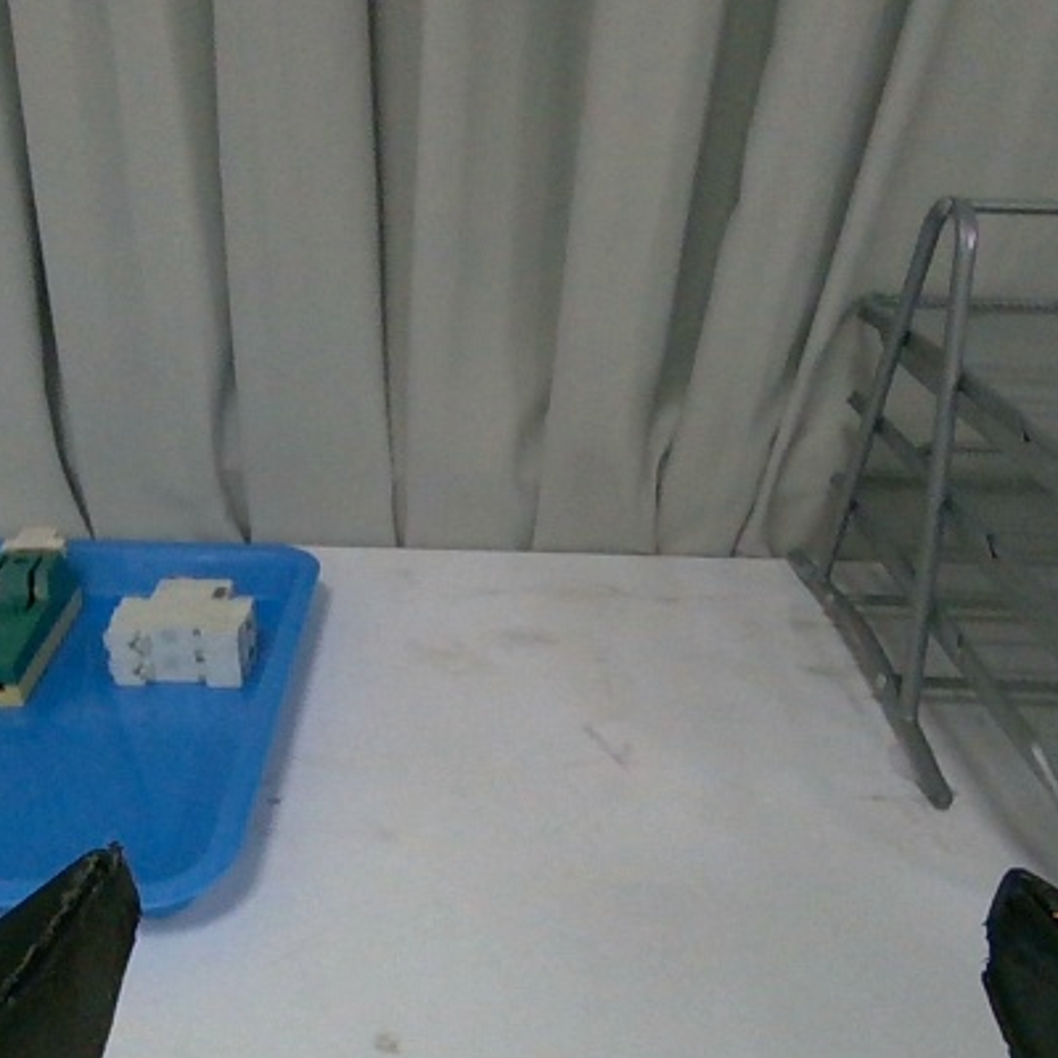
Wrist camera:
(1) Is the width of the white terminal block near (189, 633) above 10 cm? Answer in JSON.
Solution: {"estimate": false}
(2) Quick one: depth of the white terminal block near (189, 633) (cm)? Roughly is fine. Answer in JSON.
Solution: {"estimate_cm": 59}
